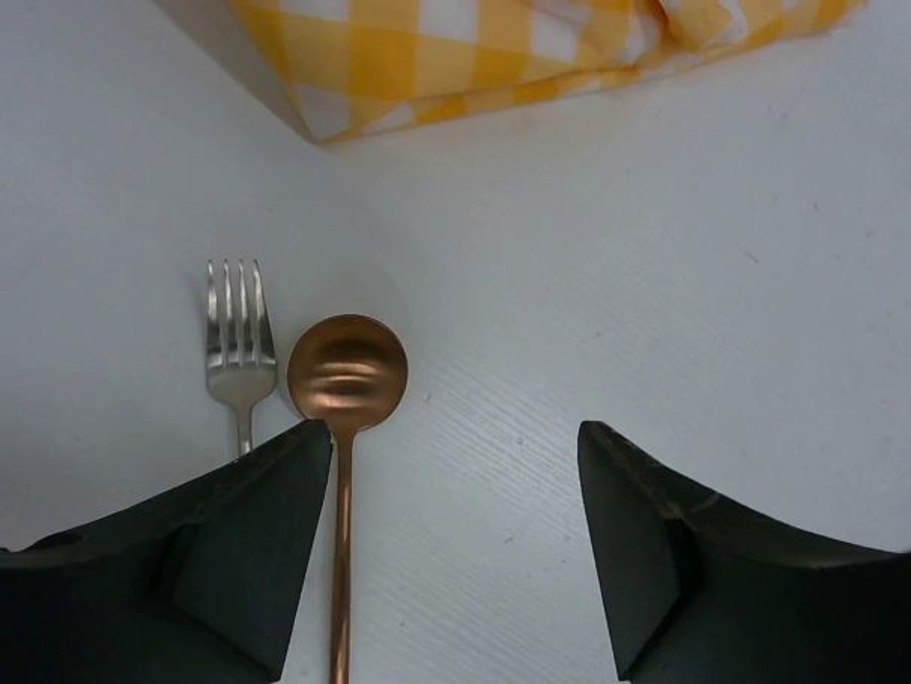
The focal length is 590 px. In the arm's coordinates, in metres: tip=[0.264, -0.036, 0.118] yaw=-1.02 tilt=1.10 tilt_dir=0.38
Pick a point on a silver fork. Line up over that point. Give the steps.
Silver fork: at (238, 338)
Where the gripper would land: (388, 453)
Gap right in the picture ~ -0.064 m
Gap up in the picture ~ 0.045 m
Picture right, in the arm's axes = (cos(yaw), sin(yaw)) = (cos(-1.02), sin(-1.02)) = (0.523, -0.852)
Picture up, in the arm's axes = (-sin(yaw), cos(yaw)) = (0.852, 0.523)
Move = gap right * picture right + gap up * picture up = -0.064 * (0.523, -0.852) + 0.045 * (0.852, 0.523) = (0.005, 0.078) m
Target = tip + move = (0.264, -0.036) + (0.005, 0.078) = (0.269, 0.042) m
Distance to move = sqrt(0.005**2 + 0.078**2) = 0.078 m
Lined up before moving (within 0.02 m)? 0.078 >= 0.02, so no
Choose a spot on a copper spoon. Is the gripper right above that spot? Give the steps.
Copper spoon: at (348, 369)
Where the gripper would land: (388, 453)
Gap right in the picture ~ -0.021 m
Gap up in the picture ~ 0.032 m
Picture right, in the arm's axes = (cos(yaw), sin(yaw)) = (cos(-1.02), sin(-1.02)) = (0.523, -0.852)
Picture up, in the arm's axes = (-sin(yaw), cos(yaw)) = (0.852, 0.523)
Move = gap right * picture right + gap up * picture up = -0.021 * (0.523, -0.852) + 0.032 * (0.852, 0.523) = (0.016, 0.035) m
Target = tip + move = (0.264, -0.036) + (0.016, 0.035) = (0.280, -0.001) m
Distance to move = sqrt(0.016**2 + 0.035**2) = 0.038 m
Lined up (within 0.02 m)? 0.038 >= 0.02, so no
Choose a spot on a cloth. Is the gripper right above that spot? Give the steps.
Cloth: at (496, 51)
Where the gripper would land: (388, 453)
Gap right in the picture ~ 0.032 m
Gap up in the picture ~ 0.166 m
Picture right, in the arm's axes = (cos(yaw), sin(yaw)) = (cos(-1.02), sin(-1.02)) = (0.523, -0.852)
Picture up, in the arm's axes = (-sin(yaw), cos(yaw)) = (0.852, 0.523)
Move = gap right * picture right + gap up * picture up = 0.032 * (0.523, -0.852) + 0.166 * (0.852, 0.523) = (0.158, 0.060) m
Target = tip + move = (0.264, -0.036) + (0.158, 0.060) = (0.422, 0.024) m
Distance to move = sqrt(0.158**2 + 0.060**2) = 0.169 m
Lined up (within 0.02 m)? 0.169 >= 0.02, so no
